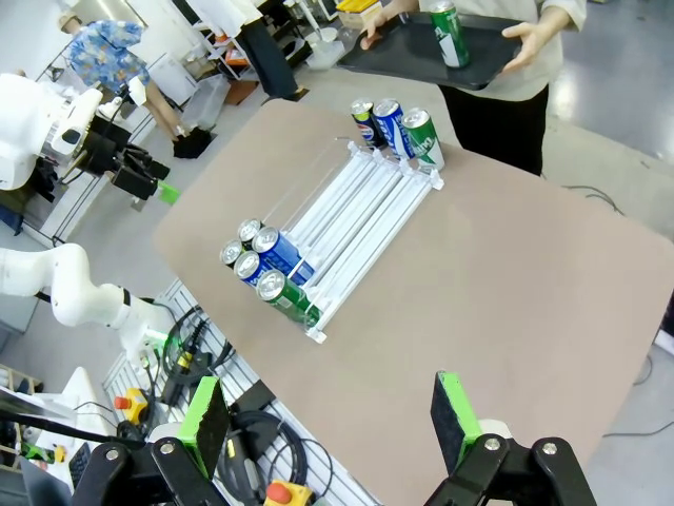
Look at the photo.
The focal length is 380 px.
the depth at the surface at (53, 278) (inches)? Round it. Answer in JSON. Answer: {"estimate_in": 30}
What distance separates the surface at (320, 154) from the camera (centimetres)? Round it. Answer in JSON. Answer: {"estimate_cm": 90}
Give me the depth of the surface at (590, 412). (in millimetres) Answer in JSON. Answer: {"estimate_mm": 422}
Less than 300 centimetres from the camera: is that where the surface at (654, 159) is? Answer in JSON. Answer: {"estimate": true}
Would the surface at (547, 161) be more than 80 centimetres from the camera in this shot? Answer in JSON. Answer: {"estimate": true}
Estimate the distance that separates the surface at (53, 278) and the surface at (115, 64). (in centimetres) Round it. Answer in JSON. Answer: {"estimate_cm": 239}
